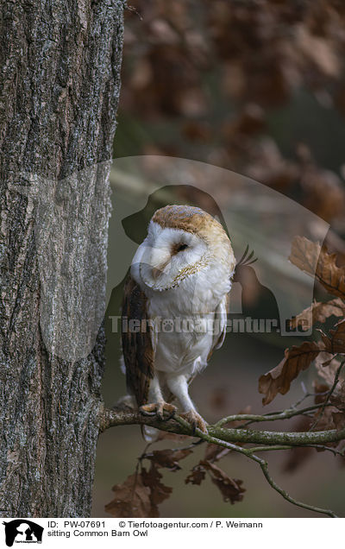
From where the picture was taken, the dry leaf located at [287, 369] is about 104 centimetres away.
